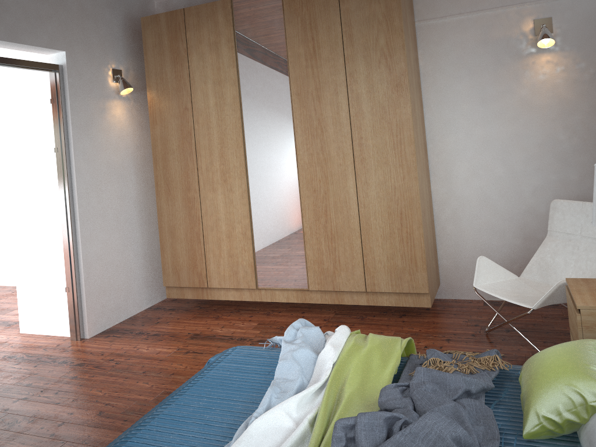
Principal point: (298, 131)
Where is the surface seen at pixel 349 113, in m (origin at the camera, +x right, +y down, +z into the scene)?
(0.37, -0.13, 3.66)

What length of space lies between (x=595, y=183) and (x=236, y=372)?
6.15 feet

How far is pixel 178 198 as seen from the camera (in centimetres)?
421

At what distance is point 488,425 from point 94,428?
6.39 ft

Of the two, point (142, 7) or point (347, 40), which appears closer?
point (347, 40)

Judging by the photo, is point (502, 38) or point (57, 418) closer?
point (57, 418)

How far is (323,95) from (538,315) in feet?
6.98

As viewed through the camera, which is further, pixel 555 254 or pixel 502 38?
pixel 502 38

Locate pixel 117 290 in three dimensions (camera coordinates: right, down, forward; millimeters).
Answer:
(-1475, 1305, 4159)

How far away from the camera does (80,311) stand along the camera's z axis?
3834 millimetres

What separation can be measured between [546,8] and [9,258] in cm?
600

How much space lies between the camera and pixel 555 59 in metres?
3.69

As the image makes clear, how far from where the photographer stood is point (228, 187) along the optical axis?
4036 millimetres

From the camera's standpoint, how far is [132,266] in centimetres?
435

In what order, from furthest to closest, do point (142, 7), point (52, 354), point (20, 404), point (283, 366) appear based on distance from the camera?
point (142, 7) → point (52, 354) → point (20, 404) → point (283, 366)

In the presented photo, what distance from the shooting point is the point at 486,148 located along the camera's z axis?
387 cm

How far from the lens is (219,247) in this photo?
4.07 metres

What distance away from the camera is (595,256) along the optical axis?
119 inches

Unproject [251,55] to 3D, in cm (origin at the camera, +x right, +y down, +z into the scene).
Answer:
(-37, -59, 396)

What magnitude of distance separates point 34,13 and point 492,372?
361 centimetres

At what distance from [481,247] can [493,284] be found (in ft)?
2.27

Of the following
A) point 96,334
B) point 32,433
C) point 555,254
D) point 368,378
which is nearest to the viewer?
point 368,378

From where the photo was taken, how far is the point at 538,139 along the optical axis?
374 cm
